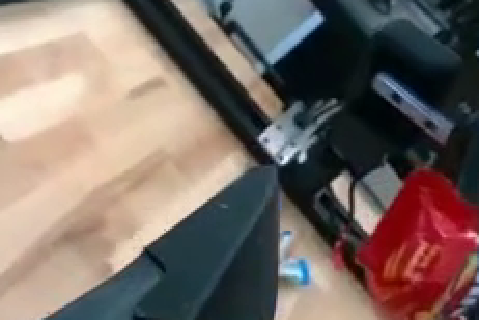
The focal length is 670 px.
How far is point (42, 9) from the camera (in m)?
0.745
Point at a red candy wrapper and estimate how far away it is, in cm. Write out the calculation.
Location: (419, 256)
Endpoints: (378, 224), (470, 288)
Size in pixels = sqrt((470 - 378)^2 + (288 - 224)^2) = 112 px
True size ≈ 3.7 cm
Distance from the camera = focal length * true size / size in pixels = 670 * 3.7 / 112 = 22.1 cm
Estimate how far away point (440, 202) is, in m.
0.229
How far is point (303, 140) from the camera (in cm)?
97.6
